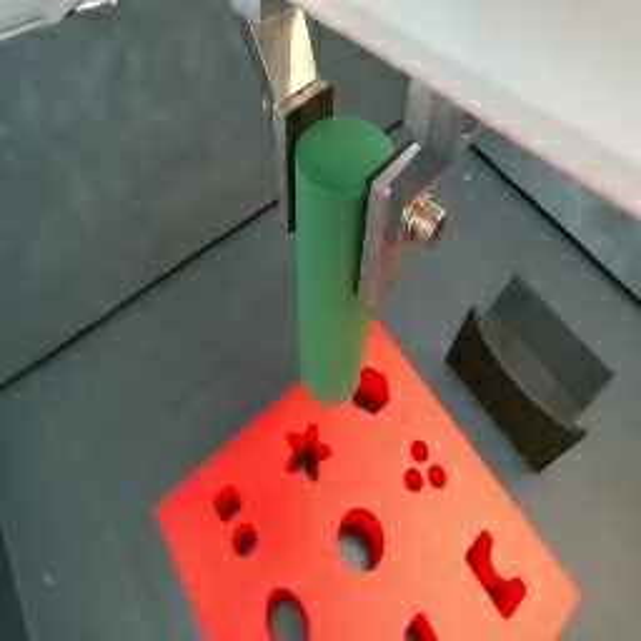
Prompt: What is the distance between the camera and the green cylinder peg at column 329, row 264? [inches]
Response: 5.3 inches.

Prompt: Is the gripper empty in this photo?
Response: No, it isn't

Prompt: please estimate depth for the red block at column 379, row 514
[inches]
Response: 12.0 inches.

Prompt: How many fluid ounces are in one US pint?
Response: 16 fluid ounces

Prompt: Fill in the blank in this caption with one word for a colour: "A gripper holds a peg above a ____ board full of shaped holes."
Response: Red

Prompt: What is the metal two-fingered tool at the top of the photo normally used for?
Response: Gripping and holding objects

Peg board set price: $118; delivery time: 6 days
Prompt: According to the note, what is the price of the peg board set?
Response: $118

